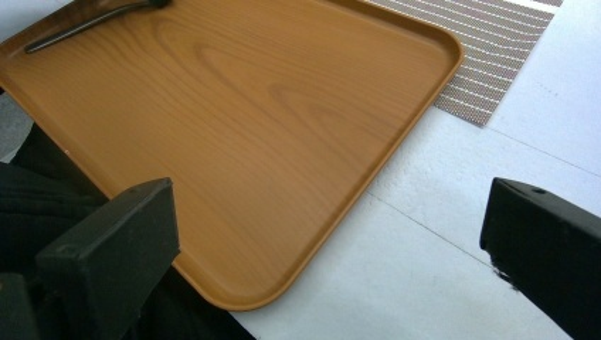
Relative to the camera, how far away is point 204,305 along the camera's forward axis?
177mm

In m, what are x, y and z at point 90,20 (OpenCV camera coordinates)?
(-0.223, -0.160, 0.325)

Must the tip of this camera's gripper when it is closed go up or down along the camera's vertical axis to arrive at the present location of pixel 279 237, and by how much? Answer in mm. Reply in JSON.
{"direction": "down", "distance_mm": 32}

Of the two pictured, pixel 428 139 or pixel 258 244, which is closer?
pixel 258 244

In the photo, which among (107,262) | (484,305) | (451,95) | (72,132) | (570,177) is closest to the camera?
(107,262)

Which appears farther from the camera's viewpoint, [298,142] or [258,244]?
[298,142]

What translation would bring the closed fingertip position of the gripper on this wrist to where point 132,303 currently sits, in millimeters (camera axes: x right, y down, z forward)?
(-46, 22, -44)

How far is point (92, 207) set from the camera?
0.232 metres

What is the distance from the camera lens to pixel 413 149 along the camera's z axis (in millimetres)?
212

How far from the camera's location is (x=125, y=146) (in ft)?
0.782

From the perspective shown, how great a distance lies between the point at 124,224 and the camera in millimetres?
65

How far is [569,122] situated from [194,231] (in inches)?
10.42

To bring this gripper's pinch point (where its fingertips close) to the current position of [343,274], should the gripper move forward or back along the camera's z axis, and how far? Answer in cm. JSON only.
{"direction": "forward", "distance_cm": 6.3}

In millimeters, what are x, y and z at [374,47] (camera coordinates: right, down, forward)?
(64, -105, 261)

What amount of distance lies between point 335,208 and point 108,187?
163mm

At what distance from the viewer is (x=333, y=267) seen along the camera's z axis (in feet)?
0.584

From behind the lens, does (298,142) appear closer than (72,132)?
Yes

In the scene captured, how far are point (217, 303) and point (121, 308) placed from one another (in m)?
0.109

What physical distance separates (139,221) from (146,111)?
0.701 feet

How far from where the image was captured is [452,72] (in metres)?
0.228

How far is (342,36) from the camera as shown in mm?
272

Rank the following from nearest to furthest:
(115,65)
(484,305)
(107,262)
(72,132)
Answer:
1. (107,262)
2. (484,305)
3. (72,132)
4. (115,65)

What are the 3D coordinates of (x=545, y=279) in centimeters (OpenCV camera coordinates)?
(5.9, 2.6, 7.3)

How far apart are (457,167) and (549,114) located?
0.084 m

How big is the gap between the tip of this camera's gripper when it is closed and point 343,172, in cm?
9.5

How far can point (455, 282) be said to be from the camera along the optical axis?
0.550 feet

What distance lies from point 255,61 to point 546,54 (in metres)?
0.238
